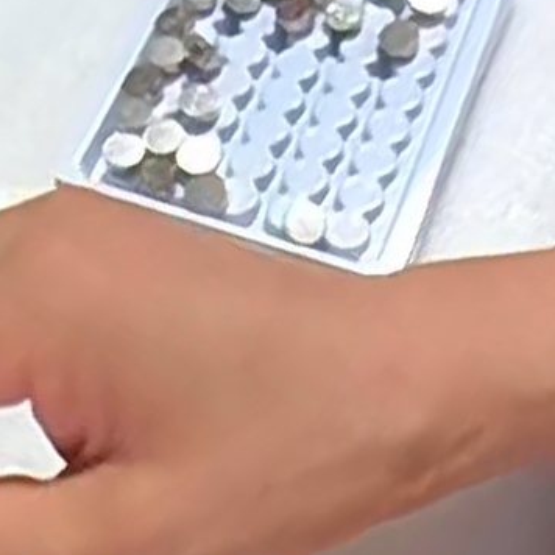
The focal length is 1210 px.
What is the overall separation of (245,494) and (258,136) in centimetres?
14.6

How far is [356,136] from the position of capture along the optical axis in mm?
328

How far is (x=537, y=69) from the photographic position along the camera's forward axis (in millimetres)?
360

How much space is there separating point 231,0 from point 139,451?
0.185m

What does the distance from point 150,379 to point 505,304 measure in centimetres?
7.6

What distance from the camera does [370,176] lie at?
0.321m

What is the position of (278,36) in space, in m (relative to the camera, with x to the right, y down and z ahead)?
(0.000, -0.069, 0.344)

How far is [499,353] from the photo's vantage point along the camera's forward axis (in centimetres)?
22.5

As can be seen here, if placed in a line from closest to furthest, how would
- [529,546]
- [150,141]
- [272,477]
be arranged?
1. [272,477]
2. [529,546]
3. [150,141]

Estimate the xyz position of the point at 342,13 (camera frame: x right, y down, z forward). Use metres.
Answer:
(0.019, -0.076, 0.341)

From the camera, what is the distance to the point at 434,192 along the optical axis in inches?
12.86

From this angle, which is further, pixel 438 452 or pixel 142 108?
pixel 142 108

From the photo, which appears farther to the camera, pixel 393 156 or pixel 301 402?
pixel 393 156

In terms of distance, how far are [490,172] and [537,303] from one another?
0.112m

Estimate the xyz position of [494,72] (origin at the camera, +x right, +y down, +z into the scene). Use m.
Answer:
(0.064, -0.060, 0.353)

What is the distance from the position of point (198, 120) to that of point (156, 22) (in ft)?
0.112

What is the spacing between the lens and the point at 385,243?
31.0cm

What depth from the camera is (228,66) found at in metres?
0.339

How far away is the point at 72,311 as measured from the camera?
0.191m

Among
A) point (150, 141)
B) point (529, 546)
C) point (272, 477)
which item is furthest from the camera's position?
point (150, 141)

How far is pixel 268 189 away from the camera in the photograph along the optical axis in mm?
320

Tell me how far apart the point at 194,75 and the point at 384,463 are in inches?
6.22

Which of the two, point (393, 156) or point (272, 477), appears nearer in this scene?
point (272, 477)
